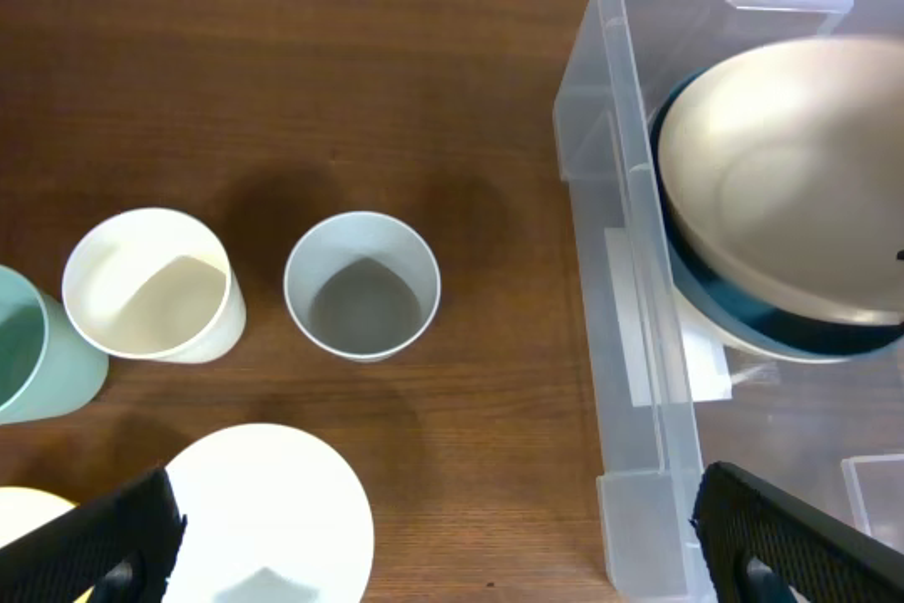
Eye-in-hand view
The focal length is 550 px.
**If you rotated the image a full 360 degrees, which side of the green cup @ 4,367 would the whitish cup @ 153,302 be on, right or left?**
right

**If the green cup @ 4,367 slides right in the image, does the sideways gap between it and the whitish cup @ 153,302 get smaller?**
yes

